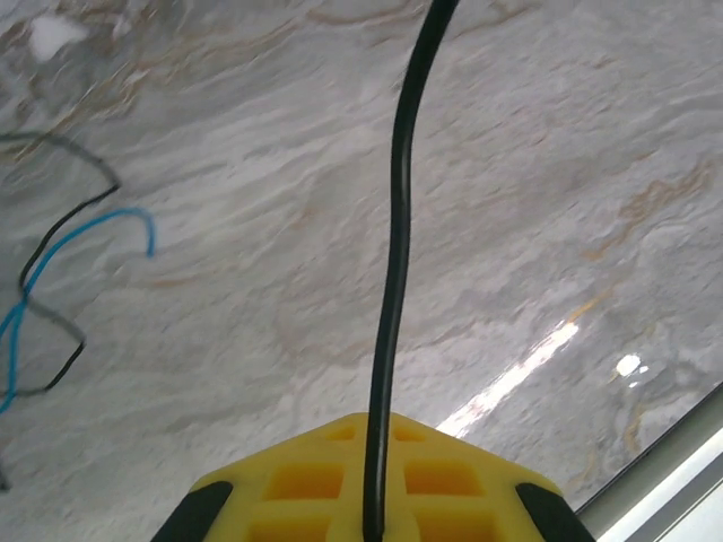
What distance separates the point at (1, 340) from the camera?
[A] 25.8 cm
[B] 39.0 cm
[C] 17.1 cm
[C] 17.1 cm
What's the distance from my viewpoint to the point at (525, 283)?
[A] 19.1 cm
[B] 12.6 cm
[A] 19.1 cm
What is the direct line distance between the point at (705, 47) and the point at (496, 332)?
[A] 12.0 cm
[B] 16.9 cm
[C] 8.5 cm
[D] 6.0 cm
[B] 16.9 cm
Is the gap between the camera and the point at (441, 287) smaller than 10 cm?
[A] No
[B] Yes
[A] No
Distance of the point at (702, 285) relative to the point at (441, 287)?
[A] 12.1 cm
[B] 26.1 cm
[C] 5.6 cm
[A] 12.1 cm
